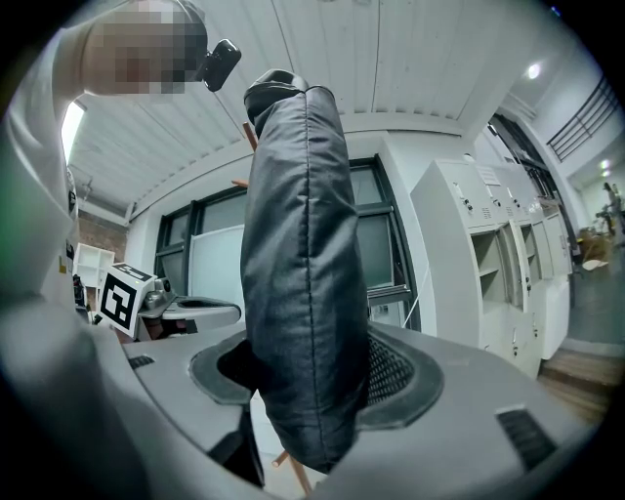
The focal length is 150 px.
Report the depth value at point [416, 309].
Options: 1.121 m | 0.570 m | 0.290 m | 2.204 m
1.121 m
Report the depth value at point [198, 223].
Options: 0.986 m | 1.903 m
1.903 m
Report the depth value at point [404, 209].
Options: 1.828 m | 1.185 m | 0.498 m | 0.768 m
1.185 m
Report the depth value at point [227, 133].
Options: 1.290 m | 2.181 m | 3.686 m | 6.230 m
1.290 m
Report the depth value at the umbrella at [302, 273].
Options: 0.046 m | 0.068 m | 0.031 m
0.068 m
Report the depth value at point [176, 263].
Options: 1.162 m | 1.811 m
1.811 m
